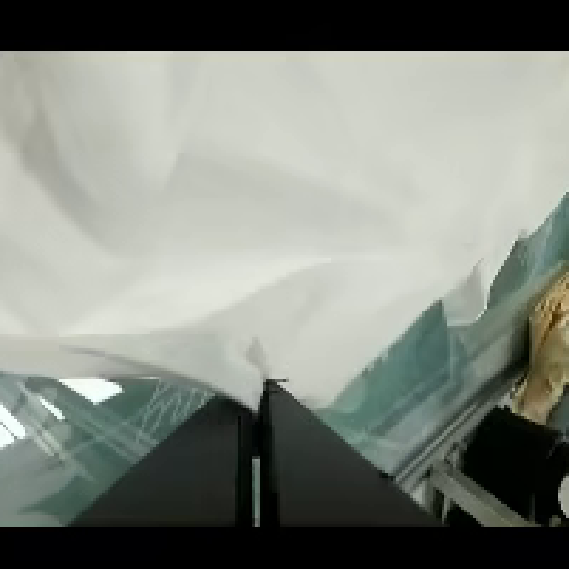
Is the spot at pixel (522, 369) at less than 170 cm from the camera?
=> Yep
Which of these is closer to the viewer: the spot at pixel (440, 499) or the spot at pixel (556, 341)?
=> The spot at pixel (440, 499)
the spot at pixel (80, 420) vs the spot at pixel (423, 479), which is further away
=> The spot at pixel (423, 479)
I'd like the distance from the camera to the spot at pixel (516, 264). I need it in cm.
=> 68.7 cm
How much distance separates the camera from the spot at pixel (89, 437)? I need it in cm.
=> 28.9 cm
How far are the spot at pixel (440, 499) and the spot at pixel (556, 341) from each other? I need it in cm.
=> 23.7 cm
